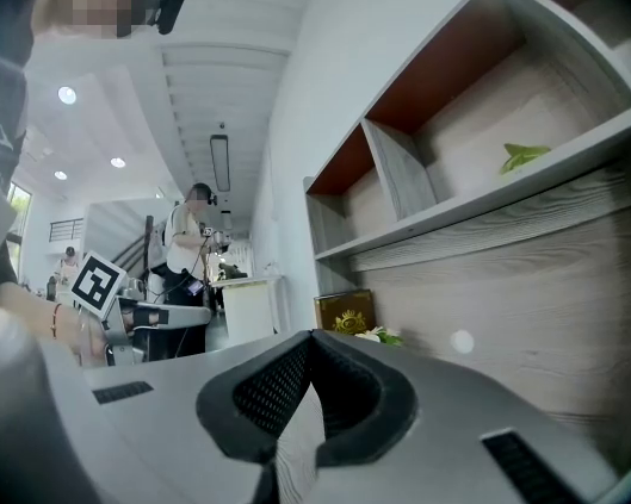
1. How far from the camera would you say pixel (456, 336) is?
27.6 cm
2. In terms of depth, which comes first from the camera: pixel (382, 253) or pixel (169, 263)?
pixel (382, 253)
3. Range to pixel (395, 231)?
25.4 cm
